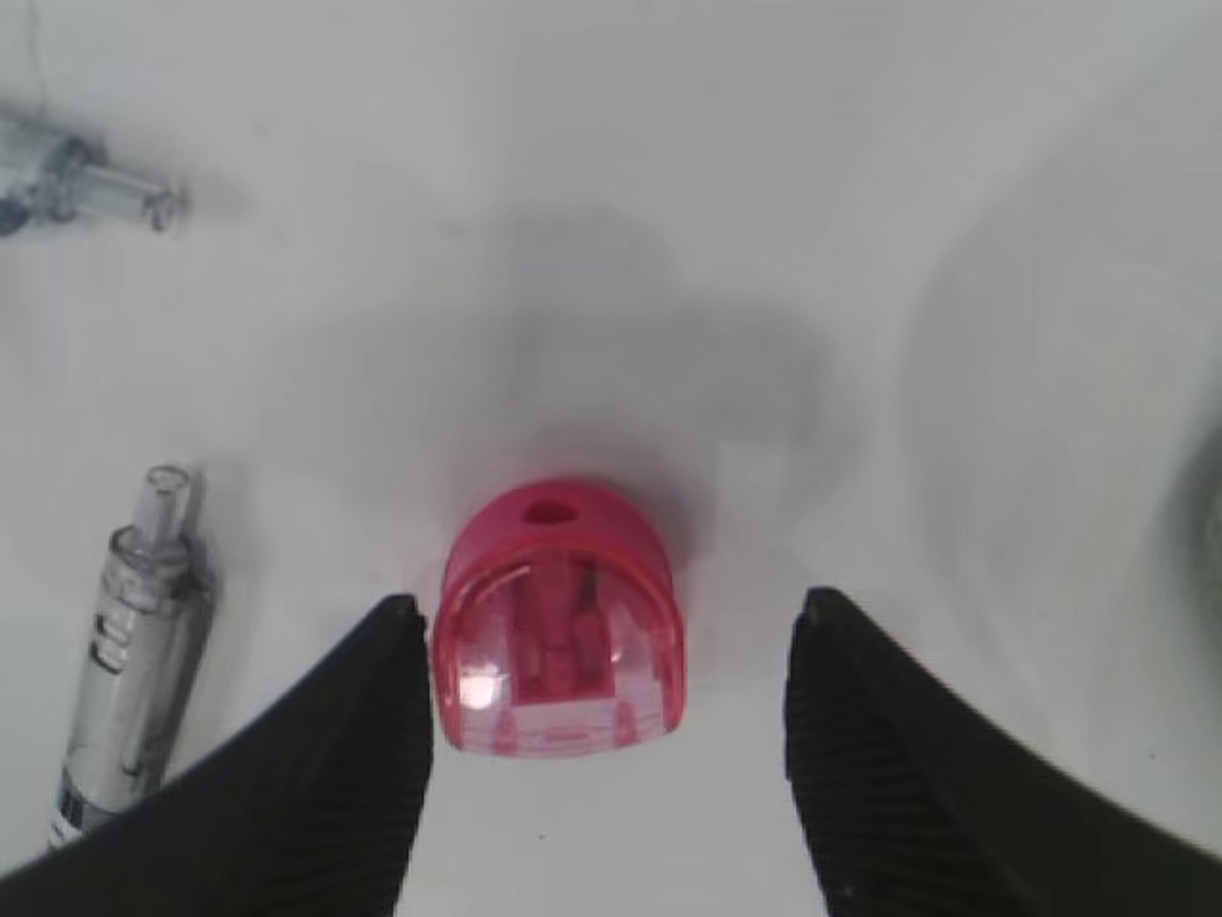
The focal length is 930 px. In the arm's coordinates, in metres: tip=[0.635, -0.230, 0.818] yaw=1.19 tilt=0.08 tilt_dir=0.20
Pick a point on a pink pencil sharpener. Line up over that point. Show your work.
Pink pencil sharpener: at (558, 619)
Going straight down, the gripper lands at: (602, 573)
Gap right in the image: about -0.007 m
Gap up in the image: about -0.007 m
Image right, in the arm's axes = (cos(yaw), sin(yaw)) = (cos(1.19), sin(1.19)) = (0.372, 0.928)
Image up, in the arm's axes = (-sin(yaw), cos(yaw)) = (-0.928, 0.372)
Move = gap right * image right + gap up * image up = -0.007 * (0.372, 0.928) + (-0.007) * (-0.928, 0.372) = (0.004, -0.009) m
Goal = tip + move = (0.635, -0.230) + (0.004, -0.009) = (0.639, -0.239) m
Length of the move = sqrt(0.004^2 + (-0.009)^2) = 0.010 m
Lined up to begin with (within 0.02 m)? 0.010 < 0.02, so yes
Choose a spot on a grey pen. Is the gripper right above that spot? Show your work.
Grey pen: at (136, 648)
Going straight down, the gripper lands at: (602, 573)
Gap right in the image: about -0.068 m
Gap up in the image: about -0.015 m
Image right, in the arm's axes = (cos(yaw), sin(yaw)) = (cos(1.19), sin(1.19)) = (0.372, 0.928)
Image up, in the arm's axes = (-sin(yaw), cos(yaw)) = (-0.928, 0.372)
Move = gap right * image right + gap up * image up = -0.068 * (0.372, 0.928) + (-0.015) * (-0.928, 0.372) = (-0.011, -0.069) m
Goal = tip + move = (0.635, -0.230) + (-0.011, -0.069) = (0.624, -0.299) m
Length of the move = sqrt((-0.011)^2 + (-0.069)^2) = 0.070 m
Lined up (within 0.02 m)? 0.070 >= 0.02, so no
